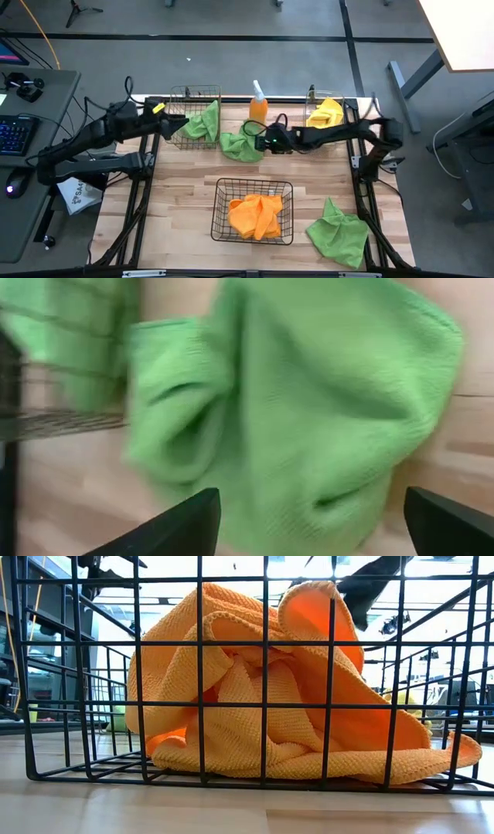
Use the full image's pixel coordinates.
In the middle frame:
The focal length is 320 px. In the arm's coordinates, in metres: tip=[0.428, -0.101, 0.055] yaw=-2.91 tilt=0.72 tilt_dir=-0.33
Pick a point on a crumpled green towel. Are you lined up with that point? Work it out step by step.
Crumpled green towel: at (290, 416)
Where the gripper would land if it went straight down: (330, 498)
Offset right in the picture ≈ -0.024 m
Offset up in the picture ≈ 0.032 m
Picture right, in the arm's axes = (cos(yaw), sin(yaw)) = (cos(-2.91), sin(-2.91)) = (-0.973, -0.230)
Picture up, in the arm's axes = (-sin(yaw), cos(yaw)) = (0.230, -0.973)
Move = offset right × picture right + offset up × picture up = -0.024 × (-0.973, -0.230) + 0.032 × (0.230, -0.973) = (0.031, -0.026) m
Goal = tip + move = (0.428, -0.101) + (0.031, -0.026) = (0.459, -0.127) m
Distance to move = √(0.031² + (-0.026)²) = 0.040 m
Lined up (within 0.02 m)? 0.040 ≥ 0.02, so no
